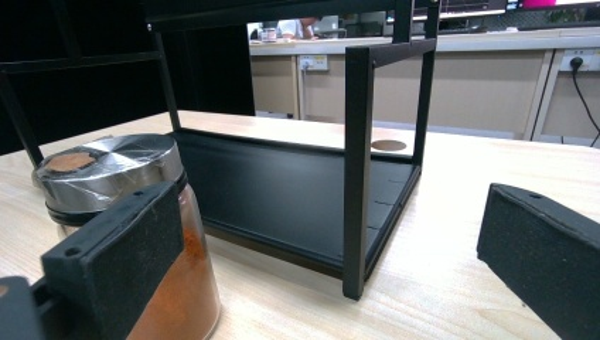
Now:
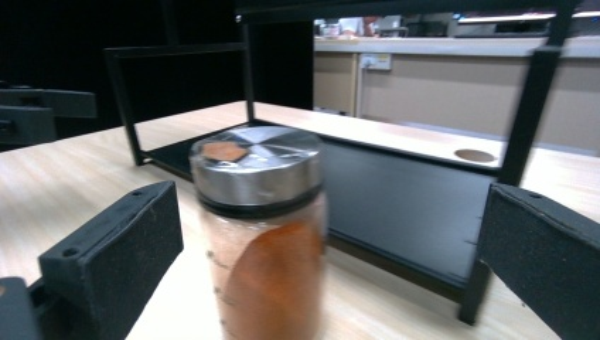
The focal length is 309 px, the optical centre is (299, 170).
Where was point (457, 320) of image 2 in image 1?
[344, 297]
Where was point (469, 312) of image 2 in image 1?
[352, 287]
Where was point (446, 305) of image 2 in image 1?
[336, 284]
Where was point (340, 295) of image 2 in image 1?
[239, 290]
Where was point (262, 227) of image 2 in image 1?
hidden
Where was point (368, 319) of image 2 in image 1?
[262, 308]
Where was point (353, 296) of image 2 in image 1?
[251, 289]
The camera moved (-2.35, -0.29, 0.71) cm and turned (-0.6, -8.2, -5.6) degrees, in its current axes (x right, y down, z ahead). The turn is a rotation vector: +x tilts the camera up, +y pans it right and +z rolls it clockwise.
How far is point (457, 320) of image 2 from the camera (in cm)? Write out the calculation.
Same point in image 1: (344, 297)
Lens distortion: small
With the camera's turn undone = (344, 297) rotated by (0.6, 8.2, 5.6) degrees = (377, 303)
Parallax in x = 377 − 457 = -80 px
Pixels from centre = 377 − 299 = 78 px
Depth = (focal length × move right − pixels from centre × move ahead) / parallax = (309 × (-2.35) − 78 × 0.71) / (-80) = (-726.15 − 55.38) / (-80) = -781.53 / (-80) = 9.8 cm
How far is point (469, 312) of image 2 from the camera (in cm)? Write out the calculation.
Same point in image 1: (352, 287)
Lens distortion: small
With the camera's turn undone = (352, 287) rotated by (0.6, 8.2, 5.6) degrees = (387, 294)
Parallax in x = 387 − 469 = -82 px
Pixels from centre = 387 − 299 = 88 px
Depth = (focal length × move right − pixels from centre × move ahead) / parallax = (309 × (-2.35) − 88 × 0.71) / (-82) = (-726.15 − 62.48) / (-82) = -788.63 / (-82) = 9.6 cm
